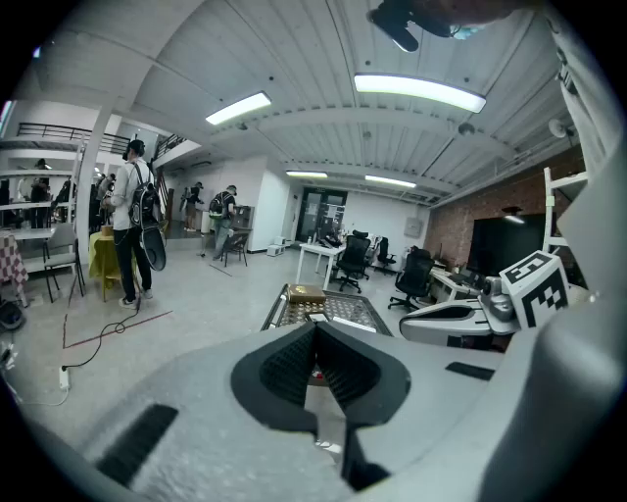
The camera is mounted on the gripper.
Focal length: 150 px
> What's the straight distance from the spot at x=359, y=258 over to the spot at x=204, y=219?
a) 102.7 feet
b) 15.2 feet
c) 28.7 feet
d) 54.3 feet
b
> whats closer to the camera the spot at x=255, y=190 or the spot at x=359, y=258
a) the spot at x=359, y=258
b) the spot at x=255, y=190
a
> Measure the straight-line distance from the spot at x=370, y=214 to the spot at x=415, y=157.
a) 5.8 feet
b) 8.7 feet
b
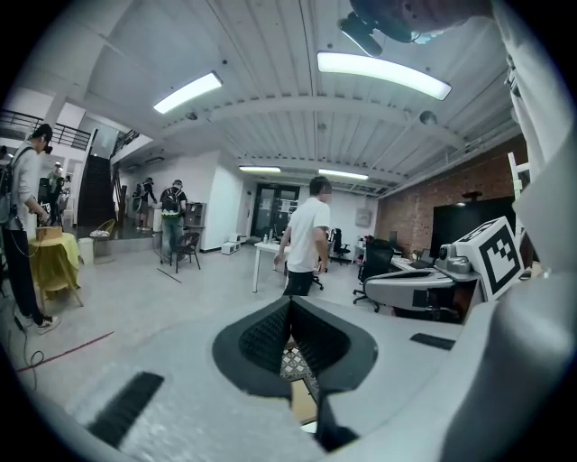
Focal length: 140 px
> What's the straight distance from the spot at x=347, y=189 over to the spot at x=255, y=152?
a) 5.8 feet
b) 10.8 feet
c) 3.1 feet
b
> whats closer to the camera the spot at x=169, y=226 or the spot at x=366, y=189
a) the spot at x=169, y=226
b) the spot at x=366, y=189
a
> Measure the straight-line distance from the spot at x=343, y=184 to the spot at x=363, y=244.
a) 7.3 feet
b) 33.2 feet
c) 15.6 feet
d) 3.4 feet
a
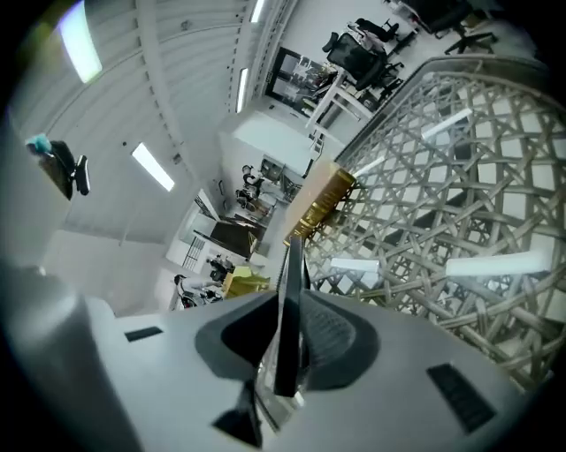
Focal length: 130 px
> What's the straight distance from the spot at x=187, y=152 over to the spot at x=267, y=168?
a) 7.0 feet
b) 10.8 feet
a
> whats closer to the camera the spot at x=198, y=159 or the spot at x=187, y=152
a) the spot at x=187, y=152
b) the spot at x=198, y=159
a
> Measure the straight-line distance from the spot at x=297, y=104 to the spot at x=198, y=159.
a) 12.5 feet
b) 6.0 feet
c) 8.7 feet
a
